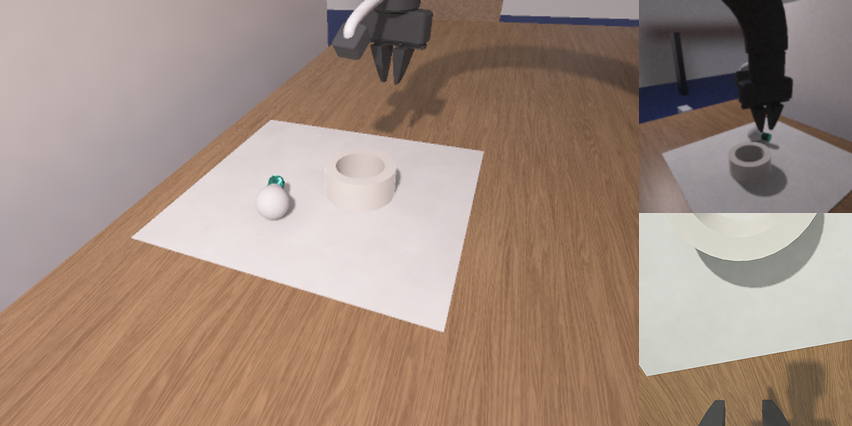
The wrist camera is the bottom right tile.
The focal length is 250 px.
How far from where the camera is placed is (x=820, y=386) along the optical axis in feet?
1.141

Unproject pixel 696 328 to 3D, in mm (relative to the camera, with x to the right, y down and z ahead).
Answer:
(-55, 10, 283)

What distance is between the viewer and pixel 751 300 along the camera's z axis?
10.38 inches

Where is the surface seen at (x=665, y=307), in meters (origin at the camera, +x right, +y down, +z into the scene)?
(-0.084, -0.012, 0.266)

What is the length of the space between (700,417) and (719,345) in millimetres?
149

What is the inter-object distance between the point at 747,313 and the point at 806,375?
126 millimetres

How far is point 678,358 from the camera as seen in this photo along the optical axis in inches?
12.18

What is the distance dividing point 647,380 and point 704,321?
0.420ft

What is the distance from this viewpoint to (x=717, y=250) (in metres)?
0.182

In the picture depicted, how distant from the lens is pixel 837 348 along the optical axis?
0.308 meters

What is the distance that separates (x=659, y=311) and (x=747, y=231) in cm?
13.5

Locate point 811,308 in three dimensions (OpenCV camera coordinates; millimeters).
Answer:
(70, -12, 271)

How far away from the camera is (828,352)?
311 mm

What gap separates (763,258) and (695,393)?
21.3 centimetres

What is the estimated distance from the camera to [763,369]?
32.6 centimetres

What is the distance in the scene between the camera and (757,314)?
274 millimetres

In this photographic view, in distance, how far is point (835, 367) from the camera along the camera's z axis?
0.326 meters
